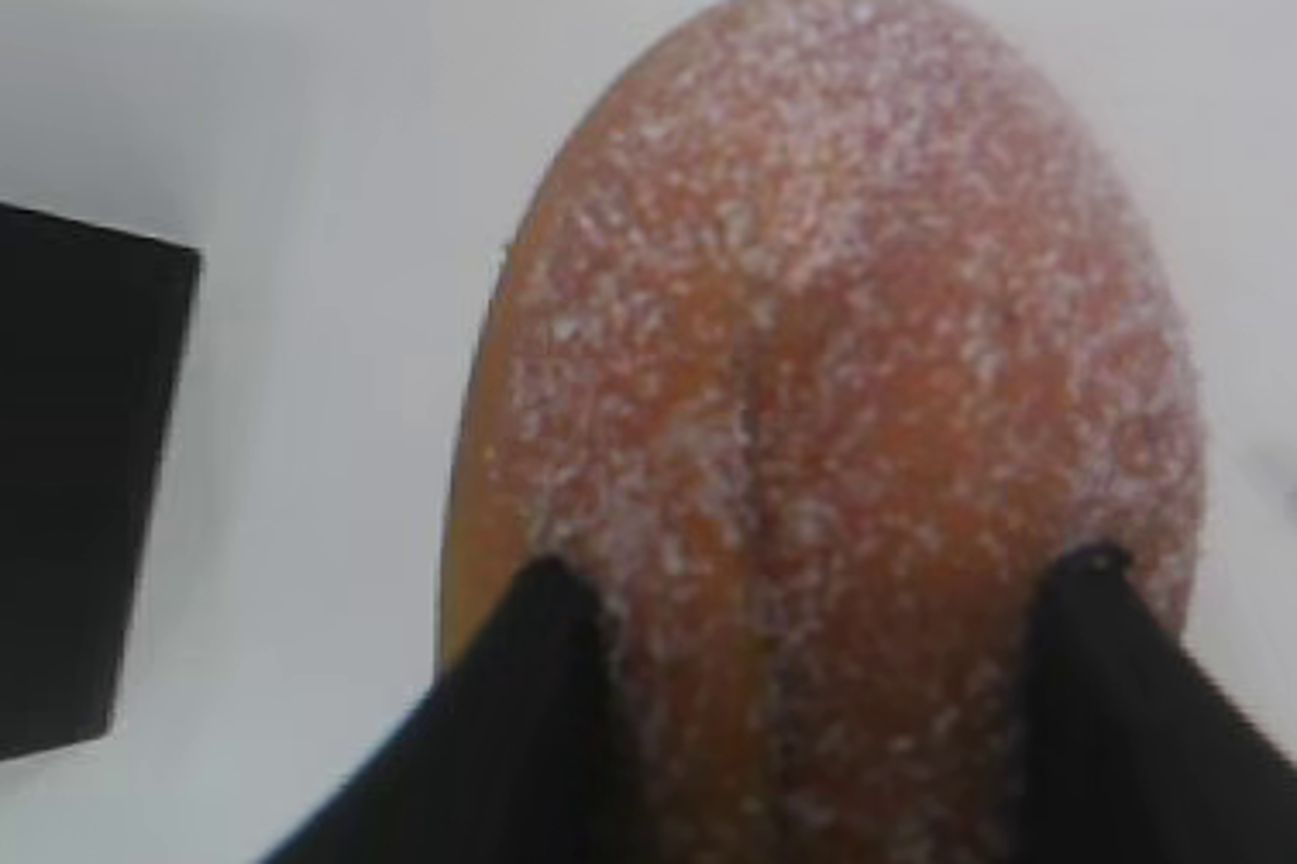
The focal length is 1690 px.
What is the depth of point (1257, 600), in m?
0.21
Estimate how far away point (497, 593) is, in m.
0.11
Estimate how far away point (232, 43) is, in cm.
24.5
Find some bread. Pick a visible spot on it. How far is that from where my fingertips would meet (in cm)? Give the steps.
Where the fingertips would meet: at (821, 688), depth ~ 12.0 cm
Bread: at (837, 349), depth ~ 11.3 cm
Forward = object depth - fingertip depth = 11.3 - 12.0 = -0.7 cm
Right of the fingertips ~ 0.1 cm
Down from the fingertips ~ -2.5 cm
Total distance = sqrt(forward**2 + right**2 + down**2) = sqrt((-0.7)**2 + 0.1**2 + (-2.5)**2) = 2.6 cm
